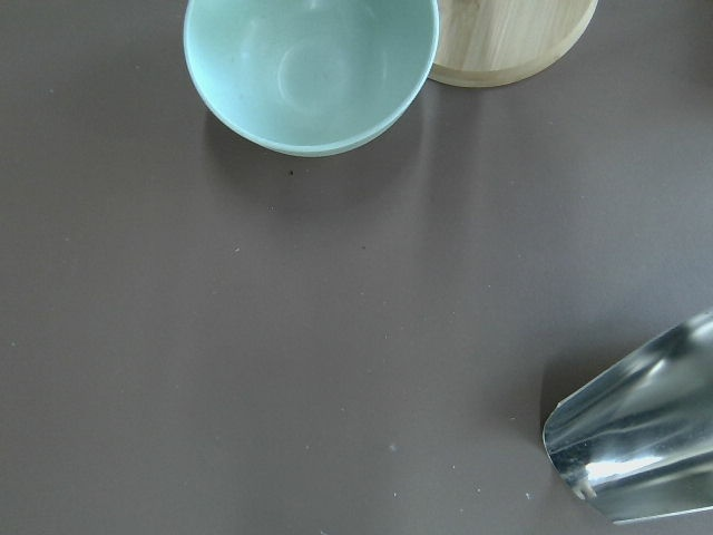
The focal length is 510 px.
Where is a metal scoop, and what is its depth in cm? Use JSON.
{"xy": [641, 447], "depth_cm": 27.0}
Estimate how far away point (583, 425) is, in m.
0.28
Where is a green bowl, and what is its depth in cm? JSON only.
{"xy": [309, 67], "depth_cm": 32.2}
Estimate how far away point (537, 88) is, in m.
0.32
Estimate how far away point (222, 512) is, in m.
0.30
